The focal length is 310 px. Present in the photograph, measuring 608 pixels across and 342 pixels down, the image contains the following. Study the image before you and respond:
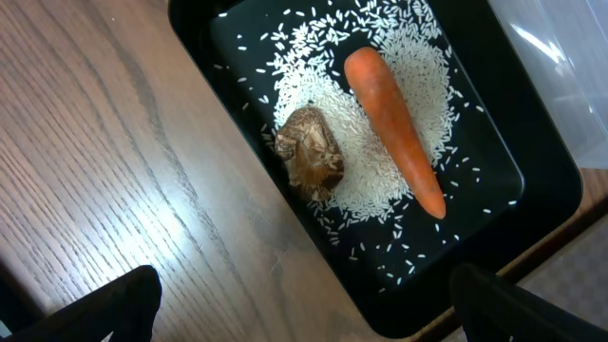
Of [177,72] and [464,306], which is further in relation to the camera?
[177,72]

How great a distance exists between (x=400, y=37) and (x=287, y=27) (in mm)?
88

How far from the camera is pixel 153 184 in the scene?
22.2 centimetres

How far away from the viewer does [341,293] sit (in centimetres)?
24.5

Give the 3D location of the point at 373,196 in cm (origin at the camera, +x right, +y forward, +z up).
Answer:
(5.2, 24.0, -2.0)

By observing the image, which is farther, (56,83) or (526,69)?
(526,69)

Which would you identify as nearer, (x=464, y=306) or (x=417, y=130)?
(x=464, y=306)

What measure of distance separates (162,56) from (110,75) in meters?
0.038

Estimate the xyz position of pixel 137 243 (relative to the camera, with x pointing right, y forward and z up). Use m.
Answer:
(-0.123, 0.223, -0.053)

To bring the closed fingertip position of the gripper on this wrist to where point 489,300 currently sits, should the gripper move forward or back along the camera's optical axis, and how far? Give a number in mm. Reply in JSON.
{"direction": "back", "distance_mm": 18}

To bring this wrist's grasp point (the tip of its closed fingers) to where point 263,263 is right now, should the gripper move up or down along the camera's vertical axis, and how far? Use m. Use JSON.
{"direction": "down", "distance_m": 0.037}

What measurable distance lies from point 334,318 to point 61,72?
0.881 feet

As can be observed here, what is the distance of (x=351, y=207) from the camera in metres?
0.239

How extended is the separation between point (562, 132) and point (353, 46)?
178 millimetres

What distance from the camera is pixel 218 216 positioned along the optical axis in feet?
0.751

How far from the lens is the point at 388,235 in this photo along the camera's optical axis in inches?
9.61

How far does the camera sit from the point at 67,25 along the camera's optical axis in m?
0.208

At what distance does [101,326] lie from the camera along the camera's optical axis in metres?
0.069

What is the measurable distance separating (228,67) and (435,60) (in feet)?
0.525

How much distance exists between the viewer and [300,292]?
240 mm

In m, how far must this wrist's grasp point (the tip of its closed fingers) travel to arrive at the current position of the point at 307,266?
0.150

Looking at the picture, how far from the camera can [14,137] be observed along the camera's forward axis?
20.8 centimetres

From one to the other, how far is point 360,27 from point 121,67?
6.92 inches

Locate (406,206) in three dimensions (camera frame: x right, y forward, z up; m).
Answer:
(0.079, 0.245, -0.028)

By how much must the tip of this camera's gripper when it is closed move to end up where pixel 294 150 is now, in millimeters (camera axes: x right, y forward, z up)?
(-7, 115, 48)
